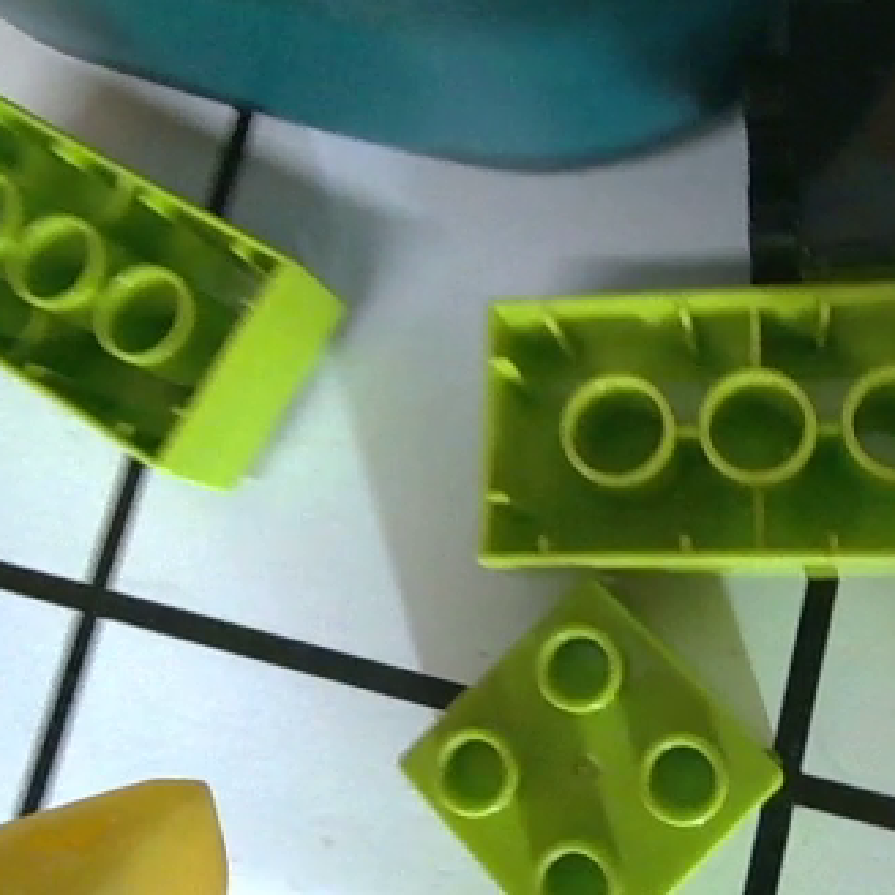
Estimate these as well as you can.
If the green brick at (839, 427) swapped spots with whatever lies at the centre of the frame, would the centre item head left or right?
Right.
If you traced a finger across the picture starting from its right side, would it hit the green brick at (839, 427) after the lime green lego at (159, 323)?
No.
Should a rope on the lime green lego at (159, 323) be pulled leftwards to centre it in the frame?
No.
